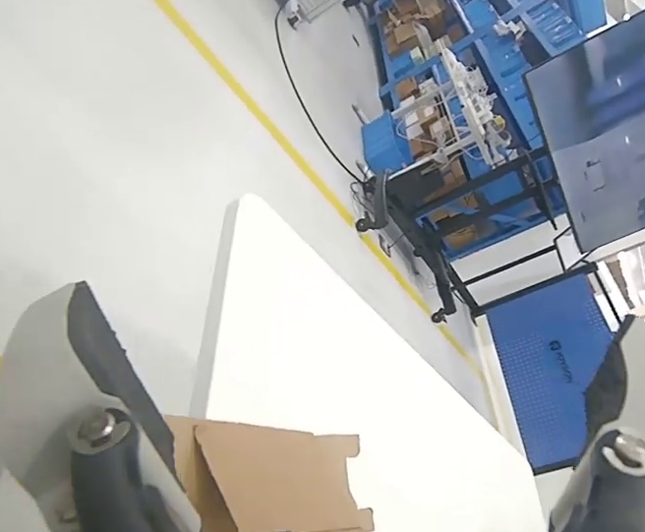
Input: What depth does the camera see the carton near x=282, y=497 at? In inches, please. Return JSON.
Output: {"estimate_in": 10.7}
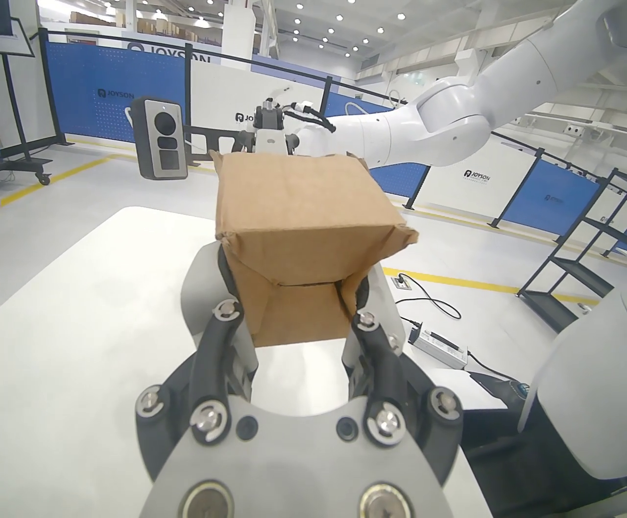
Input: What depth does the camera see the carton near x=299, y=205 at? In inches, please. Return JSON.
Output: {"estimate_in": 3.8}
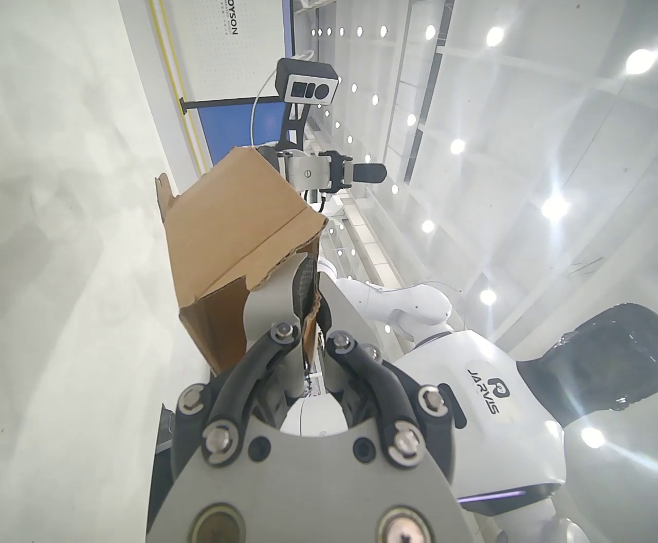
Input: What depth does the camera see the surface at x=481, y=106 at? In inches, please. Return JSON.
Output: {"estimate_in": 150.8}
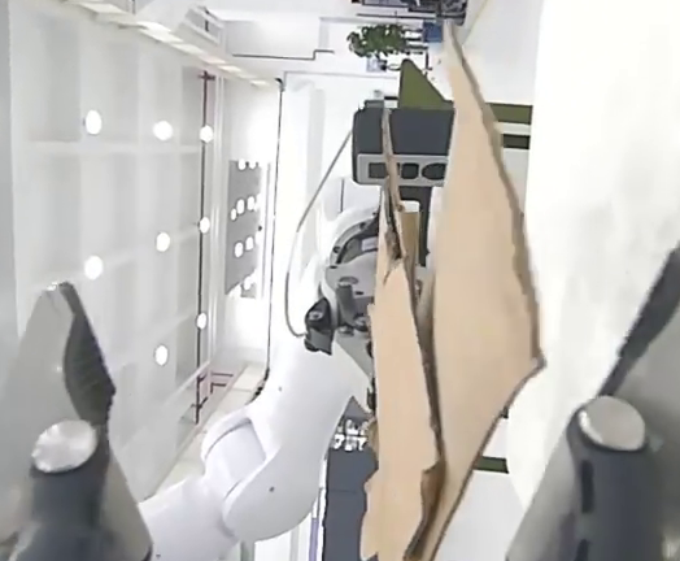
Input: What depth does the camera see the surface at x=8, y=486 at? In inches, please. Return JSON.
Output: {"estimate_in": 3.6}
